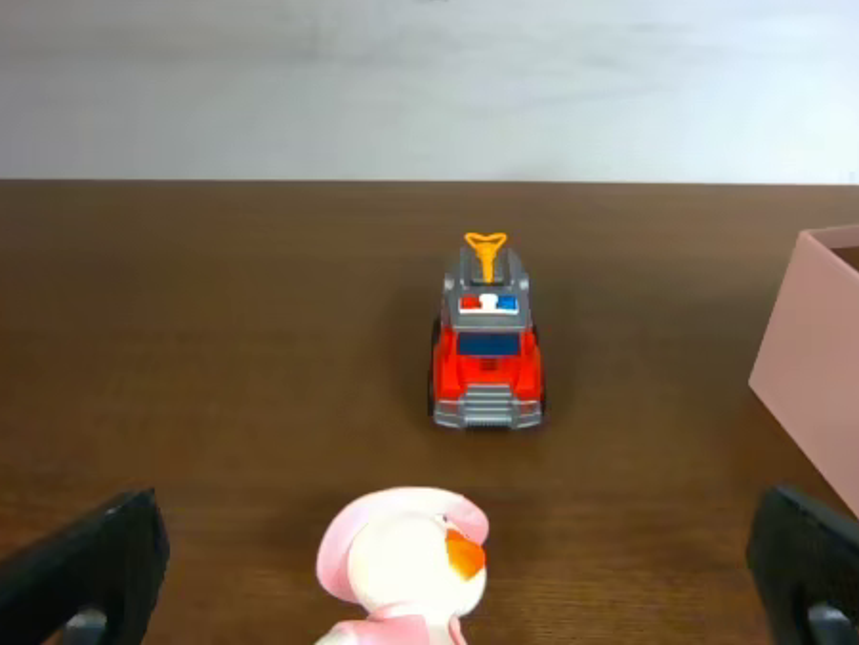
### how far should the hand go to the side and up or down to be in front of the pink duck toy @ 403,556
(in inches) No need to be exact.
Left by 1 inch / down by 4 inches

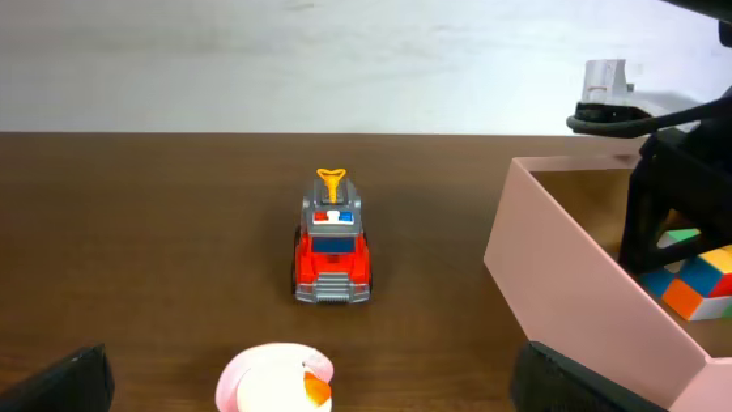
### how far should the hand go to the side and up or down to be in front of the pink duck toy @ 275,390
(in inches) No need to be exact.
Left by 1 inch / down by 4 inches

